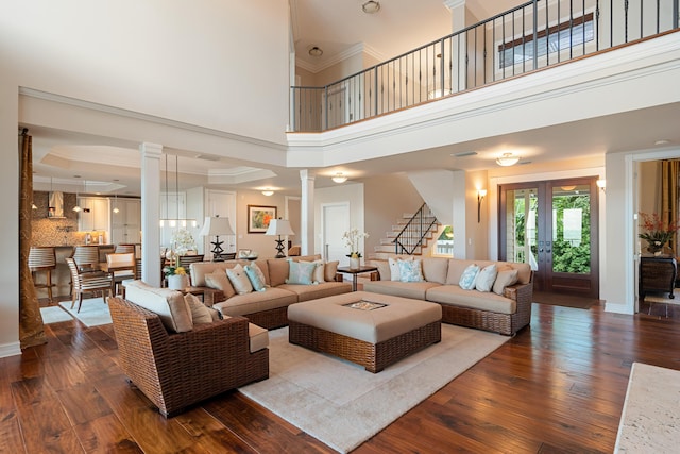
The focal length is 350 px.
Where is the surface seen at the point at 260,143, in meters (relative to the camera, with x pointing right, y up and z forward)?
(-1.36, 1.44, 5.96)

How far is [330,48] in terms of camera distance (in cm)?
814

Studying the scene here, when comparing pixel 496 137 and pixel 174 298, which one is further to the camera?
pixel 496 137

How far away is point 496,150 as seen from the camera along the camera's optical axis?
5.19 metres

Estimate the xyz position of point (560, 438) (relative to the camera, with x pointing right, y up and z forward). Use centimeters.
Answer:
(140, -134, 221)

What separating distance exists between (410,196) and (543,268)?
14.5 ft

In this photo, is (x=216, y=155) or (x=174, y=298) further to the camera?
(x=216, y=155)

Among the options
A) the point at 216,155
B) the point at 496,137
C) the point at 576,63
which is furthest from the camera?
the point at 216,155

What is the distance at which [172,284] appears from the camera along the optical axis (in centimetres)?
411

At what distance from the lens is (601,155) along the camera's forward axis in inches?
248

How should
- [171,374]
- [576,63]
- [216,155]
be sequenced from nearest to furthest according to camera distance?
[171,374]
[576,63]
[216,155]

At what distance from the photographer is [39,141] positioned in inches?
178

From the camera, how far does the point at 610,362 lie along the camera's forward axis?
3.43 metres

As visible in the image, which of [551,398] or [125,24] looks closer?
[551,398]

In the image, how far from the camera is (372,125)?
5.60 meters

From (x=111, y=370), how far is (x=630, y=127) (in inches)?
241

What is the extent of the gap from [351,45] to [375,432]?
26.0 ft

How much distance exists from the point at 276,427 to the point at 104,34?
186 inches

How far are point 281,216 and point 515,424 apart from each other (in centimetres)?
979

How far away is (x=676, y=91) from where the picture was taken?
3195 millimetres

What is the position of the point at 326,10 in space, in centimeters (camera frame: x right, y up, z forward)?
(-26, 418, 670)

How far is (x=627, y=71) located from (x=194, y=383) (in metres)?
4.81

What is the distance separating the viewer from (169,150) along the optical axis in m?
5.01
